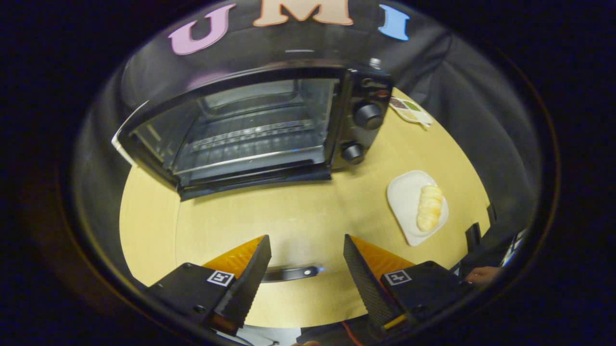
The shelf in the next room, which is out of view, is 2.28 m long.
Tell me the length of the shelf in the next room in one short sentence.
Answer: The shelf in the next room is 2.28 m long.
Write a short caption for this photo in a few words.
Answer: Gripper facing a toaster oven
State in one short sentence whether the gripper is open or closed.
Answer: The gripper is open.
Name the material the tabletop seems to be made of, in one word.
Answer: Wood
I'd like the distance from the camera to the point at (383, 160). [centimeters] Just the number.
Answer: 30.6
